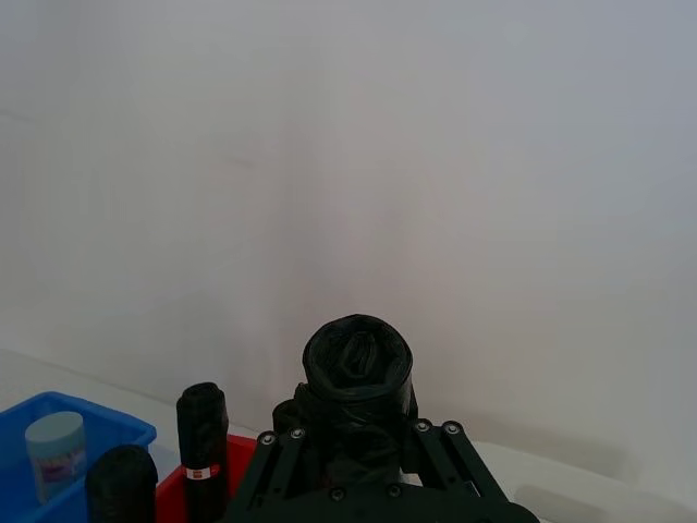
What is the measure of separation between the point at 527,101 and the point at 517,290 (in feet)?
0.559

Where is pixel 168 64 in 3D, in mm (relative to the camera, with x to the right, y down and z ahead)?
(-209, -231, 498)

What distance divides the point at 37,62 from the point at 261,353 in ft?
1.593

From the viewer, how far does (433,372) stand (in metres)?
0.460

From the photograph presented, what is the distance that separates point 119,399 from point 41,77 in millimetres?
459

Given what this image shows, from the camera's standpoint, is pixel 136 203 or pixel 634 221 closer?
pixel 634 221

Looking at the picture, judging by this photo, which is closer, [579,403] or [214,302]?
[579,403]

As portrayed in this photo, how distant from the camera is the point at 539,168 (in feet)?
1.236

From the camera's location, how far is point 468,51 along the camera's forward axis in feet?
1.237

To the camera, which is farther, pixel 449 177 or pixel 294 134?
pixel 294 134

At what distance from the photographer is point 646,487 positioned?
403 millimetres

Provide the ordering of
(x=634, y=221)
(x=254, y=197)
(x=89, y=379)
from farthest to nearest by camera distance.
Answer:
(x=89, y=379)
(x=254, y=197)
(x=634, y=221)

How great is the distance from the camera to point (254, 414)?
1.873 feet

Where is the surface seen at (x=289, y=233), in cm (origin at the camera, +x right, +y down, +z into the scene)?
(-6.5, -3.2, 48.8)

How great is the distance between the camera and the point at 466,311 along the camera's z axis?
0.431m

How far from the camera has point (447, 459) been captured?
0.128 metres

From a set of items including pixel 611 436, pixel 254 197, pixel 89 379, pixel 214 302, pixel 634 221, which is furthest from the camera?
pixel 89 379

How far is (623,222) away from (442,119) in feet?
0.592

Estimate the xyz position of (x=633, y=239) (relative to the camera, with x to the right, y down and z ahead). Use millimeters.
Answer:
(244, -20, 361)

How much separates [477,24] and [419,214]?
0.174m

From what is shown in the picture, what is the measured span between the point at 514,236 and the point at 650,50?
0.575 ft

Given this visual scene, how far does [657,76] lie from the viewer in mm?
331

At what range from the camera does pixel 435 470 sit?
125mm
